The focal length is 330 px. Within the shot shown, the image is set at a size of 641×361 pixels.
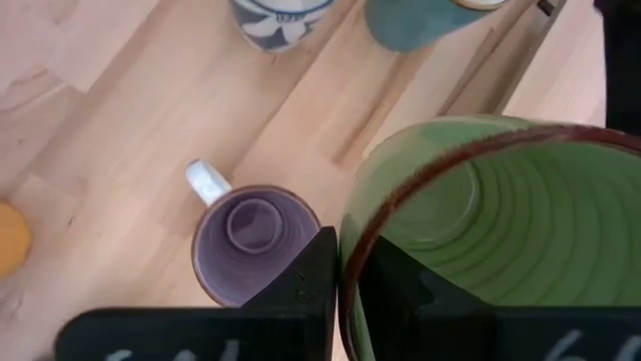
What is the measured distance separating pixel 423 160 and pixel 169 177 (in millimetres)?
265

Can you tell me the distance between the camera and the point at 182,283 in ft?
0.983

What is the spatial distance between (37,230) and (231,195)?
195 mm

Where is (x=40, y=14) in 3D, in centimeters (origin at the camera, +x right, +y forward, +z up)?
(-22.7, 26.3, 13.7)

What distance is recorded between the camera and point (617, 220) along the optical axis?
10.4 centimetres

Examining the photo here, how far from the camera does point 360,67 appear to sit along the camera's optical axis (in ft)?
1.075

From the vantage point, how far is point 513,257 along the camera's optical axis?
13.1 centimetres

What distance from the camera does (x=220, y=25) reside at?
11.62 inches

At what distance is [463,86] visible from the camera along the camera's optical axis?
35.6 cm

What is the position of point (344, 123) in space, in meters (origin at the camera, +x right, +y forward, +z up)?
(0.025, 0.327, 0.059)

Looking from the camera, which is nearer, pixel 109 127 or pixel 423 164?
pixel 423 164

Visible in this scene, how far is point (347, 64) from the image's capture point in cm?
32.5

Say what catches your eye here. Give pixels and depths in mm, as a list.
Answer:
- lilac mug (253, 244): 306 mm

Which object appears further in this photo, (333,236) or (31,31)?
(31,31)

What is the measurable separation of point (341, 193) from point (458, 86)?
17.6 cm

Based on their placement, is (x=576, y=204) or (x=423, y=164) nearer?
(x=423, y=164)

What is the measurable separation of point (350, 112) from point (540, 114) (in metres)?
0.194

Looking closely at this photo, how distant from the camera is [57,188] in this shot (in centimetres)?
27.2
